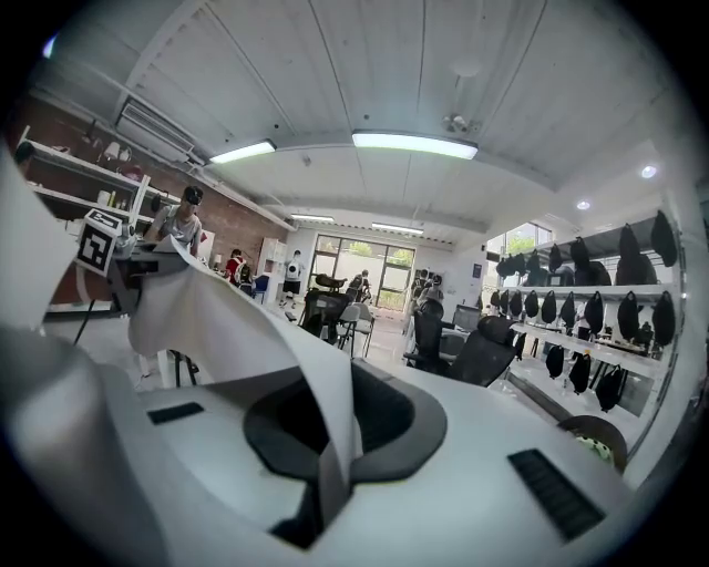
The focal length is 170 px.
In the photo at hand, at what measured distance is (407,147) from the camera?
4.320ft

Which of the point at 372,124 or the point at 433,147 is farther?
the point at 372,124

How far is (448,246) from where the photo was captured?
4.44 metres

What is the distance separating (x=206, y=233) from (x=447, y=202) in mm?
4409

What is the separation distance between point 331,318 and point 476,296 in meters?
4.65

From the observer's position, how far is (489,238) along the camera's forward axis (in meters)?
3.09

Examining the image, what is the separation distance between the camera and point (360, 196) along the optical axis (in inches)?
125.71

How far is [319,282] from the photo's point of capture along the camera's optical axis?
165.4cm

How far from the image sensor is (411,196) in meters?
2.77

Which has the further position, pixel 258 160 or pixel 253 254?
pixel 253 254

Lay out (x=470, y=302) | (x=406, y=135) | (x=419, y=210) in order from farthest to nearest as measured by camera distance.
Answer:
(x=470, y=302) > (x=419, y=210) > (x=406, y=135)

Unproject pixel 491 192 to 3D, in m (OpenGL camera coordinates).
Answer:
(2.059, 1.267, -1.920)

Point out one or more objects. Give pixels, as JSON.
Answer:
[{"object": "cloth", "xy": [221, 322]}]

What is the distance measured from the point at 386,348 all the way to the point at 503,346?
2396 mm

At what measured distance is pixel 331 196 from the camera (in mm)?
3396

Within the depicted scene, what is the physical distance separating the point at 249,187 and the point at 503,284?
5.24 meters

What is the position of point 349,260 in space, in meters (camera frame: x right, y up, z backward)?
(-0.125, 0.455, -4.762)

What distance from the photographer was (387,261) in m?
4.59
